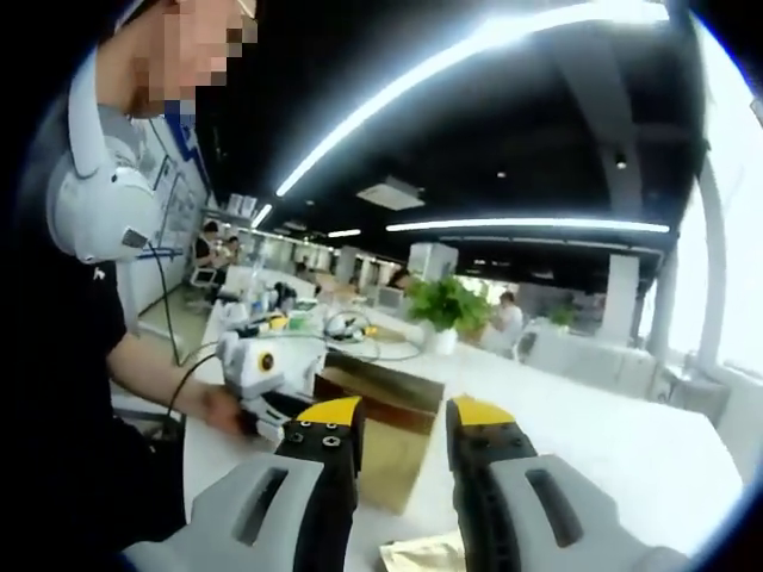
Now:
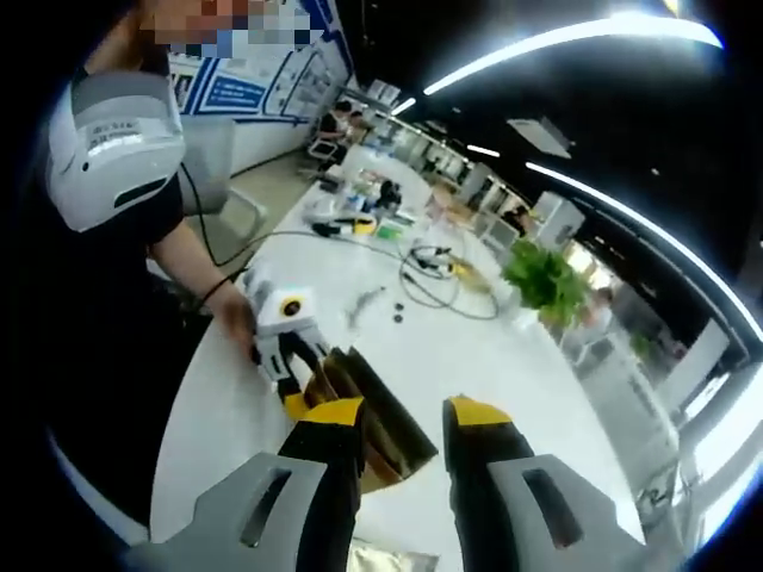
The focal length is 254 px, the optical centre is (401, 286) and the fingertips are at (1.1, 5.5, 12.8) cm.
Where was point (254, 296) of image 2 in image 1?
[230, 365]
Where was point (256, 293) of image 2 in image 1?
[231, 363]
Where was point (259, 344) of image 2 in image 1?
[249, 406]
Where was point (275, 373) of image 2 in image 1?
[276, 420]
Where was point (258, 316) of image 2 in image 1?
[240, 378]
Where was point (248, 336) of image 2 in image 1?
[234, 406]
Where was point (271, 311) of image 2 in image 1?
[251, 369]
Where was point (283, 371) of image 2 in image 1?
[282, 417]
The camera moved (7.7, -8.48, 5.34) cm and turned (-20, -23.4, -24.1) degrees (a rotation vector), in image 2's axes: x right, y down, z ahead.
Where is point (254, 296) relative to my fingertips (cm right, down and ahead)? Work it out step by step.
Same point in image 1: (230, 365)
Lens distortion: too large to triangulate
Depth by eye ≈ 25.8 cm
Right of the camera ≈ -17.0 cm
Down from the camera ≈ 1.1 cm
Offset = (right, down, depth) - fingertips = (-17.0, 1.1, 25.8) - (1.1, 5.5, 12.8) = (-18.1, -4.4, 13.0) cm
Between the fingers? no
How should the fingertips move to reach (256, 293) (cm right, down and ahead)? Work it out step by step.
Same point in image 1: (231, 363)
Lens distortion: too large to triangulate
Depth by eye ≈ 25.6 cm
Right of the camera ≈ -16.5 cm
Down from the camera ≈ 0.8 cm
Offset = (right, down, depth) - fingertips = (-16.5, 0.8, 25.6) - (1.1, 5.5, 12.8) = (-17.6, -4.7, 12.8) cm
Between the fingers? no
